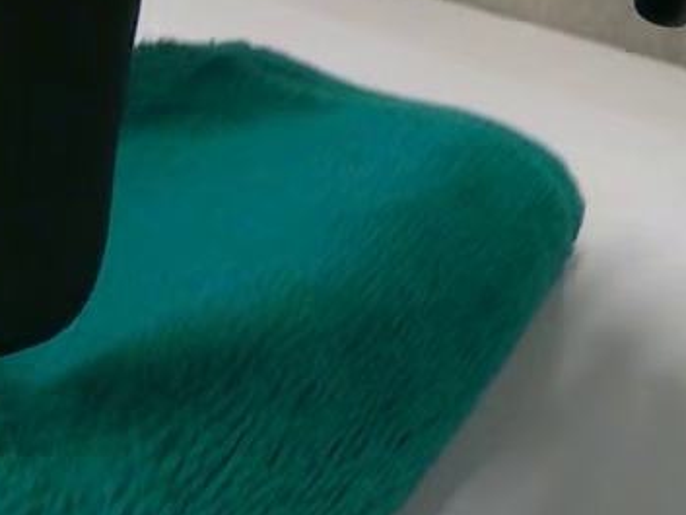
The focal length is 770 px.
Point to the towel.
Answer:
(205,416)

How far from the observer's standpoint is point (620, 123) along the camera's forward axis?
0.472 meters

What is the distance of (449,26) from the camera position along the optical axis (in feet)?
2.069

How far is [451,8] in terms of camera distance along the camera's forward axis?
0.670m

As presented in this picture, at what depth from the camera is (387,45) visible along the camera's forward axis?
58.1 cm

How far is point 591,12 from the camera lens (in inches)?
23.78

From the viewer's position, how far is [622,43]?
0.594m

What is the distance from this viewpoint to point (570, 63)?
56.2 cm

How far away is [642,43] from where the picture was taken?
0.584 metres

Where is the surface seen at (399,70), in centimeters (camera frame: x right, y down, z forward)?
(4.0, -13.2, 53.7)
